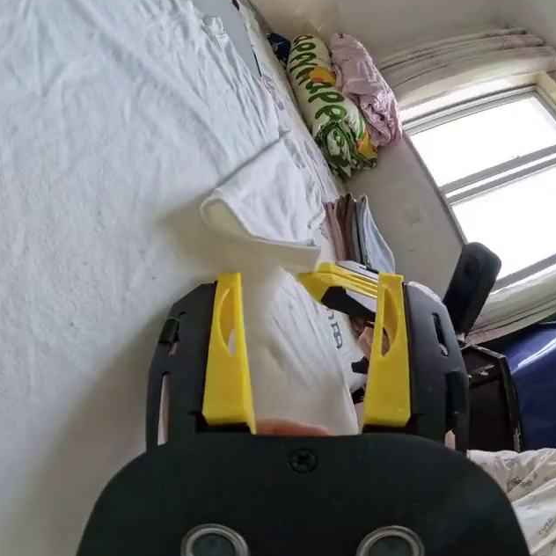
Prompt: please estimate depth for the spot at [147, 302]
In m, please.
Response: 0.161

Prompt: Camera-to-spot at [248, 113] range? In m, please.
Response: 0.441

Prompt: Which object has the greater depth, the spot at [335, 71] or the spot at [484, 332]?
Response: spot at [335, 71]

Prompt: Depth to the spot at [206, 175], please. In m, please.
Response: 0.260

